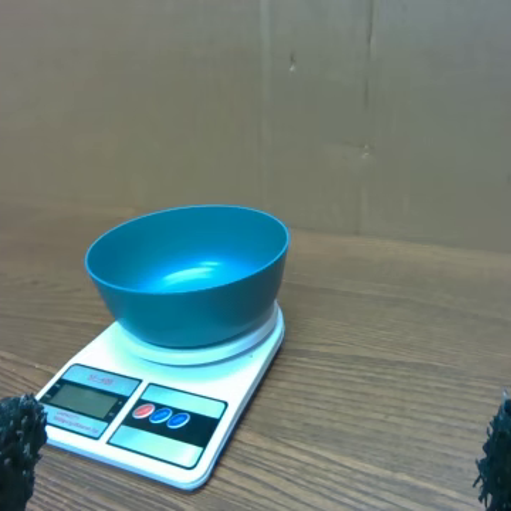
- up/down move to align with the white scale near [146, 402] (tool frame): Down 17 centimetres.
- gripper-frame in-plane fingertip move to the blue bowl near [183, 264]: Left 9 centimetres and down 13 centimetres.
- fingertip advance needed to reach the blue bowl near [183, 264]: 35 centimetres.
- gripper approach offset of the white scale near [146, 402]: 19 centimetres.
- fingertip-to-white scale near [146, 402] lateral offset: Left 9 centimetres.
